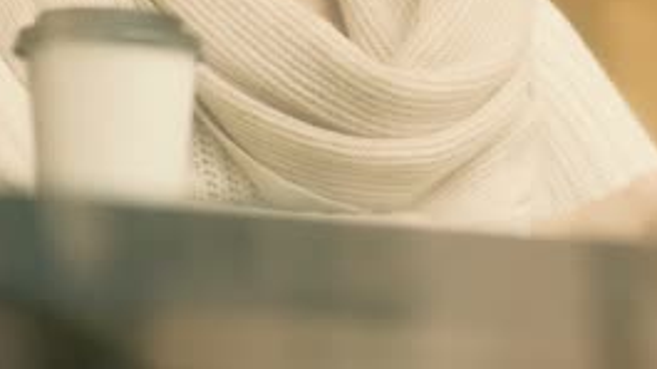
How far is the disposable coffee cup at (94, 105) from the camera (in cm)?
251.6
